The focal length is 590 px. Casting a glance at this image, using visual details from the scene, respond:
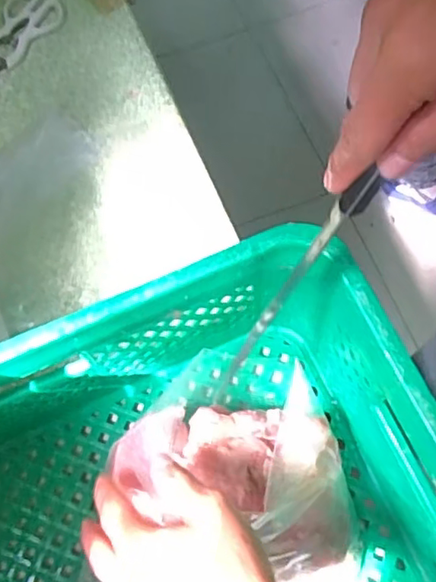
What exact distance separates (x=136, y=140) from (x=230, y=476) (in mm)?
373

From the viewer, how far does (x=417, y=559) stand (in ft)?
1.579

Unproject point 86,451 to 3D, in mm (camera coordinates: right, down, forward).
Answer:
(-116, 140, 525)

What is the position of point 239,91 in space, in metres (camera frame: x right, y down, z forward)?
(0.059, -0.552, 1.620)

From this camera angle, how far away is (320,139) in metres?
1.628

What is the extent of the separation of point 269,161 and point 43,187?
3.630 ft

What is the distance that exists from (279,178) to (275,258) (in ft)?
4.153

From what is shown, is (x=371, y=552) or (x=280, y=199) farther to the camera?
(x=280, y=199)

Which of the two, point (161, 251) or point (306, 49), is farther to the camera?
point (306, 49)

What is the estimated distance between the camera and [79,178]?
0.622 meters

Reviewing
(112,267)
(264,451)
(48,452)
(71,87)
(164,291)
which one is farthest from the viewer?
(71,87)

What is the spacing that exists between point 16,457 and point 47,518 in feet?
0.194

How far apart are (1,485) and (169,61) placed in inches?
53.92

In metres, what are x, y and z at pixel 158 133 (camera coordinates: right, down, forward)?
(-0.065, -0.172, 0.640)

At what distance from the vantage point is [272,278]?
1.469 ft

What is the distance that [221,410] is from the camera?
480 millimetres

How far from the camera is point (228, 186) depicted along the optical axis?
1.647 meters

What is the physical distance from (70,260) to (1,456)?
0.636ft

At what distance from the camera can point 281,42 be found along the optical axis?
5.384ft

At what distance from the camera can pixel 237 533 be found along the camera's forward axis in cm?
33.7

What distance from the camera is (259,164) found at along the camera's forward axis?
5.382ft

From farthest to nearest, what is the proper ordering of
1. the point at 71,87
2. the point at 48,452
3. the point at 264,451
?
the point at 71,87 > the point at 48,452 > the point at 264,451

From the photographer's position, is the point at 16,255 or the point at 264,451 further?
the point at 16,255
